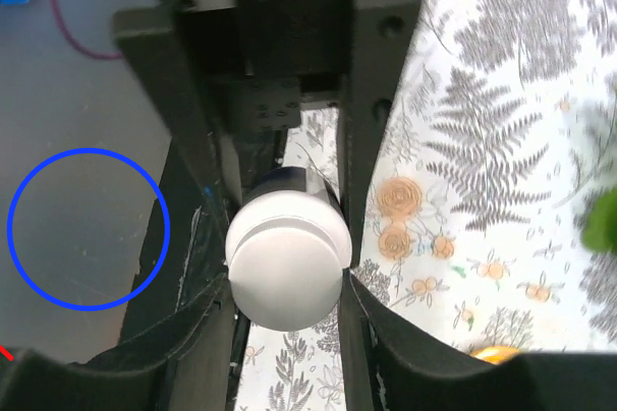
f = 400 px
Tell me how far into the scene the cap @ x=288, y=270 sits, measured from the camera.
about 13.3 cm

